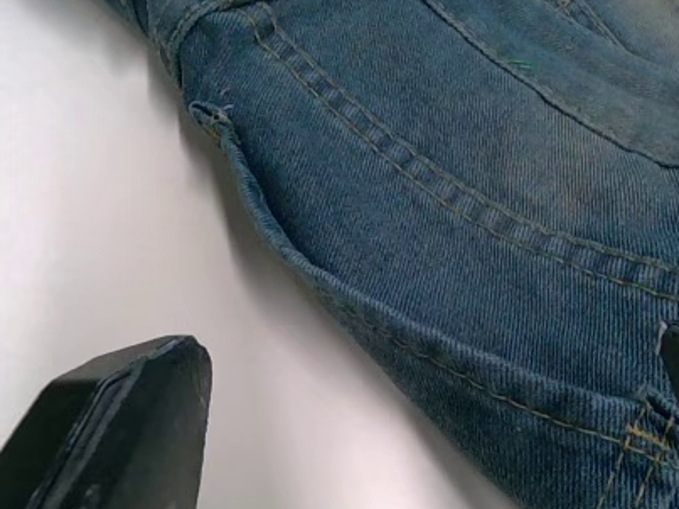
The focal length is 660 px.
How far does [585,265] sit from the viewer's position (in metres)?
0.147

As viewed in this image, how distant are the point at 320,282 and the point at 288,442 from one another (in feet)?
0.130

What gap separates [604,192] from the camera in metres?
0.162

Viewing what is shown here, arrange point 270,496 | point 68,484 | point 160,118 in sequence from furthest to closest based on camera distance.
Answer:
point 160,118, point 270,496, point 68,484

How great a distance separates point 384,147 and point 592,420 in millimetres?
85

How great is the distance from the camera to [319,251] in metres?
0.160

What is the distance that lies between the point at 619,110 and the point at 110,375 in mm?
160

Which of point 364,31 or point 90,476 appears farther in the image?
point 364,31

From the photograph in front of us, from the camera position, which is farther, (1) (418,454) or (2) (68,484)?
(1) (418,454)

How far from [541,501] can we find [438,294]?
50 millimetres

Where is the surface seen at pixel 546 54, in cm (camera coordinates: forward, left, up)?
(19.7, -6.3, 6.0)

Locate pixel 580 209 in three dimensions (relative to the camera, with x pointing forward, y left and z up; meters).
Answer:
(0.158, -0.059, 0.011)

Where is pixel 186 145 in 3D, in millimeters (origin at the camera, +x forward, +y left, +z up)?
(207, 46, 33)

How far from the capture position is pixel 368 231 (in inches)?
6.30

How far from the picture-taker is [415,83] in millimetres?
185

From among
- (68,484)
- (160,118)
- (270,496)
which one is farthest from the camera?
(160,118)

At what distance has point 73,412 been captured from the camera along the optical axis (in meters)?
0.068

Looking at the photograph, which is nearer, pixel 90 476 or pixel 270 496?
pixel 90 476

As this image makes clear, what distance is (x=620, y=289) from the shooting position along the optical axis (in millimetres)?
142

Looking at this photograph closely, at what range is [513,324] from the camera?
0.144 metres

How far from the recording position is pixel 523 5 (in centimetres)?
20.8

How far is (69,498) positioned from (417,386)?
95 millimetres

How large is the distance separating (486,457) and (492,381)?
0.059 ft
